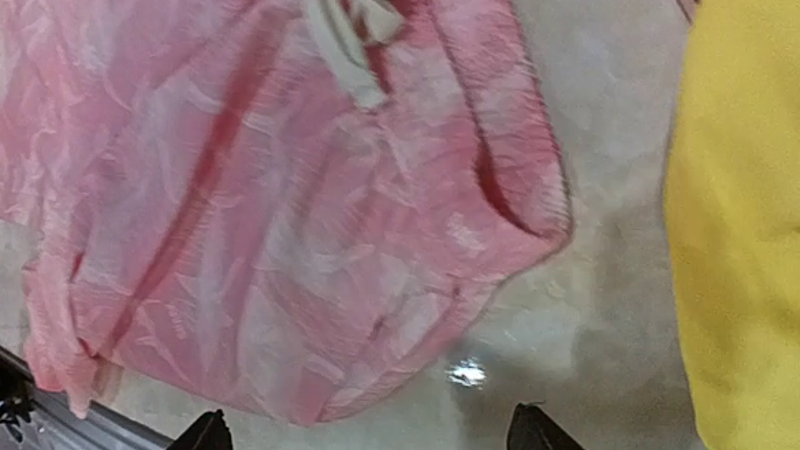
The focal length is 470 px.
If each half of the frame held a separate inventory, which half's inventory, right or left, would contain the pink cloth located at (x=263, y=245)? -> Left.
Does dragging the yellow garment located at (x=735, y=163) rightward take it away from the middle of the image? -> Yes.
